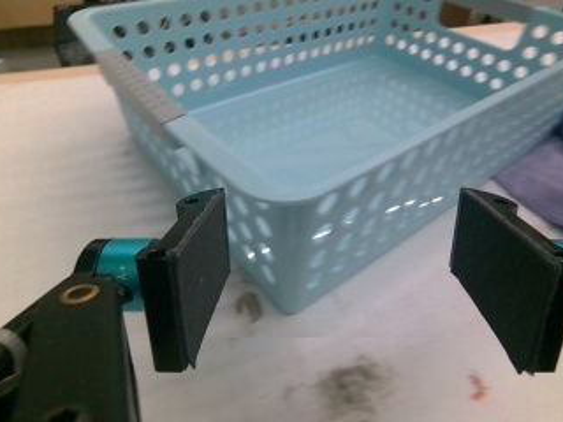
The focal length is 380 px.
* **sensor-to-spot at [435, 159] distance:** 16.4 centimeters
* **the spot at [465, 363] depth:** 15.8 centimeters
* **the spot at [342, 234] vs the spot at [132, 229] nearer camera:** The spot at [342, 234]
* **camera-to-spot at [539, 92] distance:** 19.9 centimeters
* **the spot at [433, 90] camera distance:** 34.1 centimeters
